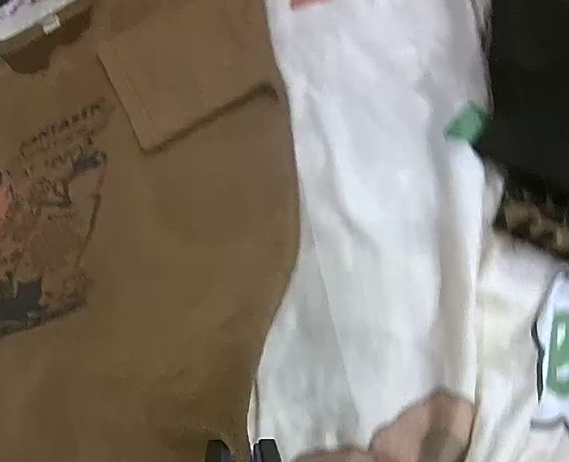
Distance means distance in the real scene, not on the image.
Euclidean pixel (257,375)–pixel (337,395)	2.2 inches
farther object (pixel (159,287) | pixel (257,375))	pixel (159,287)
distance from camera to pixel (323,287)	14.3 inches
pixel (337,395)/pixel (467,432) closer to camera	pixel (467,432)
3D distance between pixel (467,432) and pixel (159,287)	9.8 inches
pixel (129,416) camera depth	14.5 inches
